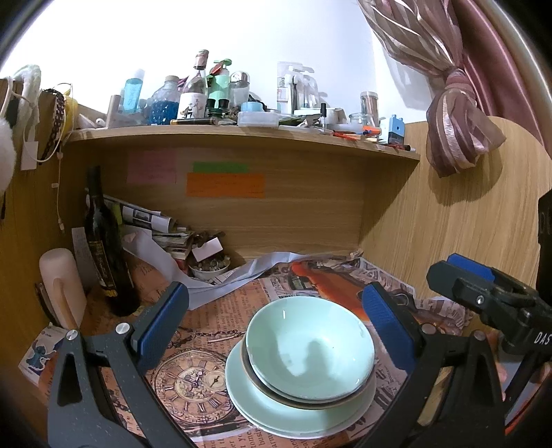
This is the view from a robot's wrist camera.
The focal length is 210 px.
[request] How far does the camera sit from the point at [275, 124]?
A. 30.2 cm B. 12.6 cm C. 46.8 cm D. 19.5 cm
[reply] A
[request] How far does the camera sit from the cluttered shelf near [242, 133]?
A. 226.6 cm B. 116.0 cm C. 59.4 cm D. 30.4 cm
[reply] D
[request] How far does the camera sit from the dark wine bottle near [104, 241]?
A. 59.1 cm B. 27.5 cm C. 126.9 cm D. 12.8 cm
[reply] B
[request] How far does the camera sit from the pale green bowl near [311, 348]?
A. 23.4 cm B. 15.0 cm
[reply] A
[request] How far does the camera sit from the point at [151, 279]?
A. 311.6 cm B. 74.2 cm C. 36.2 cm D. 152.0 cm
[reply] C
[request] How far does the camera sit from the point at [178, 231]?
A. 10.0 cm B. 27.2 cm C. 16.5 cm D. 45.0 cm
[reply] D
